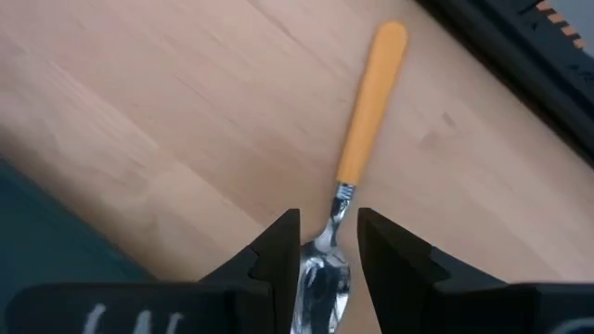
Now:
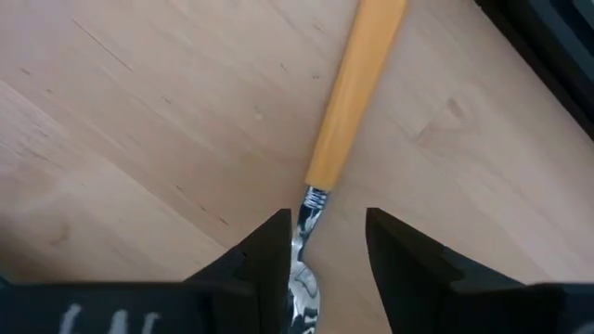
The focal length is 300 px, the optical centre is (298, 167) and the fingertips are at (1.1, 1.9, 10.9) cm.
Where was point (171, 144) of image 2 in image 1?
[234, 154]
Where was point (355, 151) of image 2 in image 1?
[374, 155]
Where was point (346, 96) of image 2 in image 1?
[365, 114]
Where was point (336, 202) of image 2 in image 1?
[361, 194]
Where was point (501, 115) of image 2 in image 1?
[487, 125]
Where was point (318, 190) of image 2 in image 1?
[346, 185]
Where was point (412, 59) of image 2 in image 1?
[413, 85]
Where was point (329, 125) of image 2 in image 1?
[352, 136]
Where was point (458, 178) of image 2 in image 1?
[457, 176]
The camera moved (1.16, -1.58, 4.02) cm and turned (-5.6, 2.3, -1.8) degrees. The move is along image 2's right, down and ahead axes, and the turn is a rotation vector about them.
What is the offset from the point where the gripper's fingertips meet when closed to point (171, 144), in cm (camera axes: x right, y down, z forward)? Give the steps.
Same point in image 1: (234, 154)
Lens distortion: small
With the camera's turn undone = (234, 154) rotated by (5.6, -2.3, 1.8) degrees = (222, 122)
Shift in x = 222 − 171 = 51 px
Pixels from centre = 222 − 298 = -76 px
Depth = (focal length × move right − pixels from centre × move ahead) ÷ shift = (300 × 1.16 − (-76) × 4.02) ÷ 51 = (348 − (-305.52)) ÷ 51 = 653.52 ÷ 51 = 12.8 cm
Right of the camera = (x − centre x) × depth ÷ focal length = (171 − 298) × 12.8 ÷ 300 = -5.4 cm
Down from the camera = (y − centre y) × depth ÷ focal length = (144 − 167) × 12.8 ÷ 300 = -1.0 cm
From the fingertips = (right, down, depth) − fingertips = (-5.4, -1.0, 12.8) − (1.1, 1.9, 10.9) = (-6.5, -2.9, 1.9) cm
Between the fingers? no
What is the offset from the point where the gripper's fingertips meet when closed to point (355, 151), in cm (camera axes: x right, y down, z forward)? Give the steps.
Same point in image 1: (374, 155)
Lens distortion: small
With the camera's turn undone = (374, 155) rotated by (5.6, -2.3, 1.8) degrees = (363, 128)
Shift in y = 128 − 151 = -23 px
Pixels from centre = 128 − 167 = -39 px
Depth = (focal length × move down − pixels from centre × move ahead) ÷ shift = (300 × (-1.58) − (-39) × 4.02) ÷ (-23) = (-474 − (-156.78)) ÷ (-23) = -317.22 ÷ (-23) = 13.8 cm
Right of the camera = (x − centre x) × depth ÷ focal length = (355 − 298) × 13.8 ÷ 300 = 2.6 cm
Down from the camera = (y − centre y) × depth ÷ focal length = (151 − 167) × 13.8 ÷ 300 = -0.7 cm
From the fingertips = (right, down, depth) − fingertips = (2.6, -0.7, 13.8) − (1.1, 1.9, 10.9) = (1.5, -2.6, 2.9) cm
Between the fingers? no
